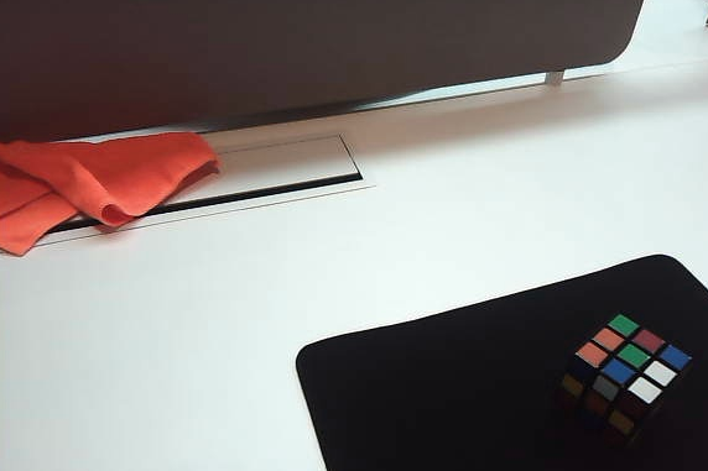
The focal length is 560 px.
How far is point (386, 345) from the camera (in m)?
0.446
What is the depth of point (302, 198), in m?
0.578
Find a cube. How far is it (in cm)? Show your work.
Position in the image: (621, 373)
Edges: (583, 425), (652, 333)
Size in the image = √((652 − 583)² + (425 − 333)²) = 115 px
Real size ≈ 7.9 cm
Depth = focal length × real size ÷ size in the image = 560 × 7.9 ÷ 115 = 38.5 cm
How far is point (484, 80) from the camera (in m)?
0.723
